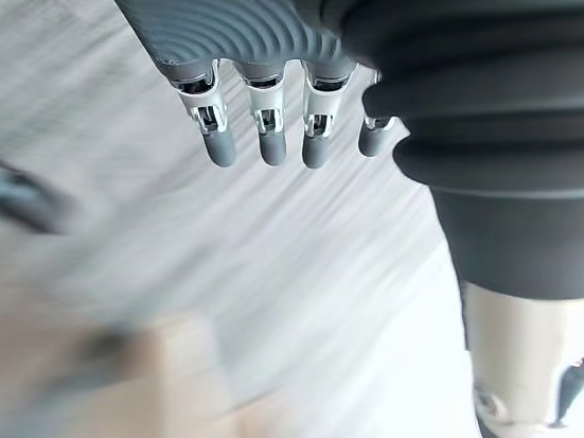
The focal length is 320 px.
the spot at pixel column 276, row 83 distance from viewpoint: 0.15 m
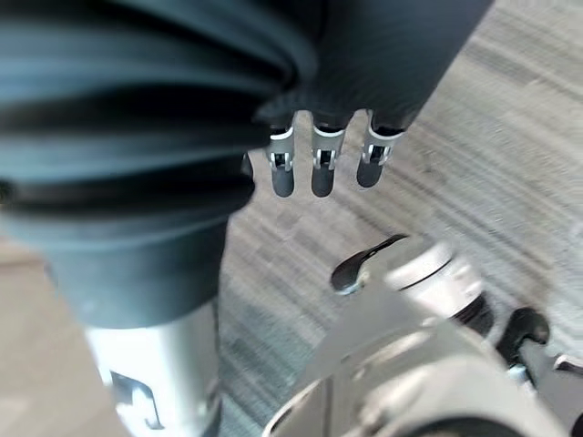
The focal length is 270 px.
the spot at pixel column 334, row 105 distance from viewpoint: 0.08 m
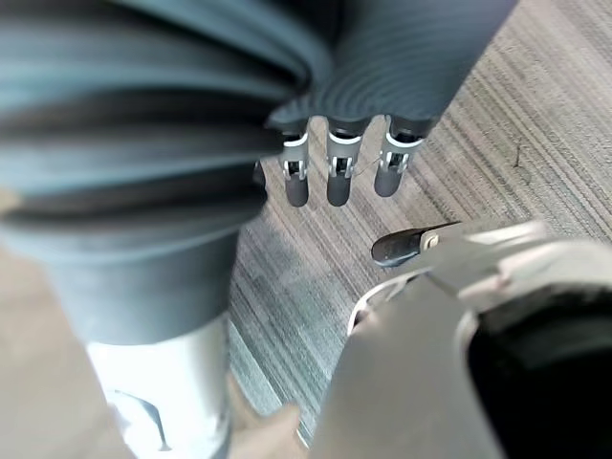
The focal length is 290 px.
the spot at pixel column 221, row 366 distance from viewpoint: 0.08 m
